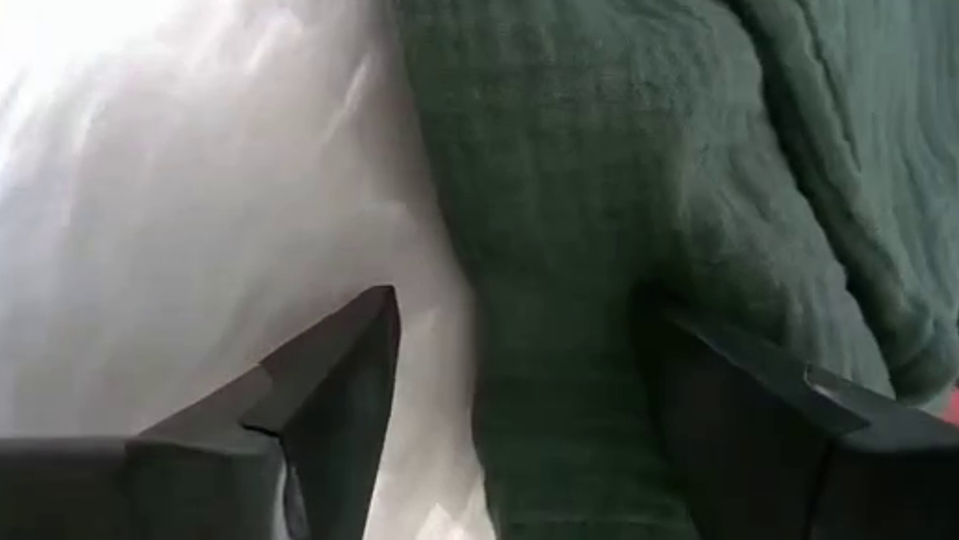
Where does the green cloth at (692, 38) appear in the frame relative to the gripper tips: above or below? The green cloth at (692, 38) appears above the gripper tips in the frame.
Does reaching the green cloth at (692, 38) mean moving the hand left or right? Hmm, right.
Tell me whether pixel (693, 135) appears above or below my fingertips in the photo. In the photo, pixel (693, 135) is above the fingertips.
